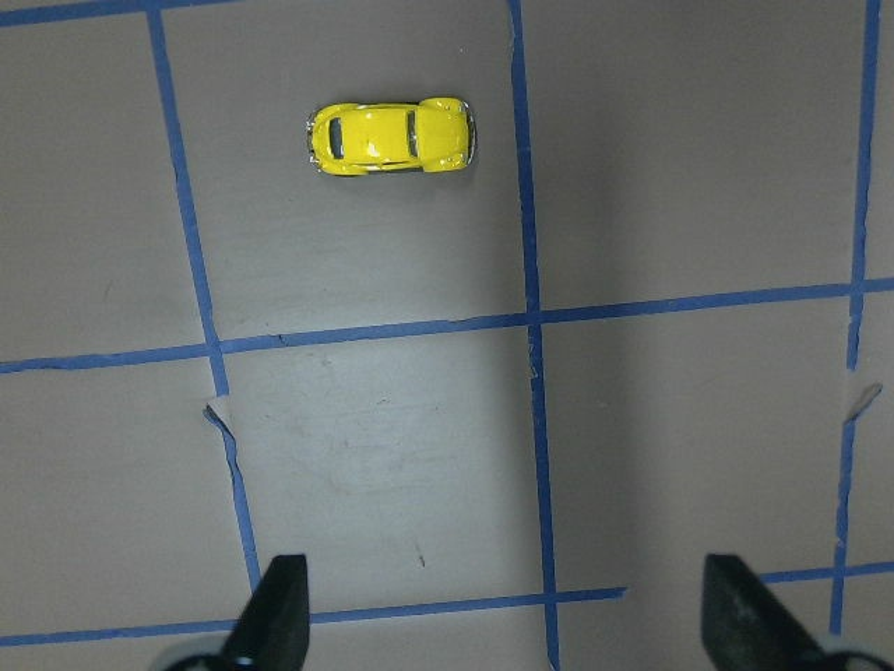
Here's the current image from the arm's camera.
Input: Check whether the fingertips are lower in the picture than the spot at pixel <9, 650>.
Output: No.
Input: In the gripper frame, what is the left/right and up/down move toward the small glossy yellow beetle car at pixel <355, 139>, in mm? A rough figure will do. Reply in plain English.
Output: You'd go 77 mm left and 156 mm up.
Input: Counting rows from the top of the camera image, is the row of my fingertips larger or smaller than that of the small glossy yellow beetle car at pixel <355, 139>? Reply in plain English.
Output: The row number is larger for the fingertips.
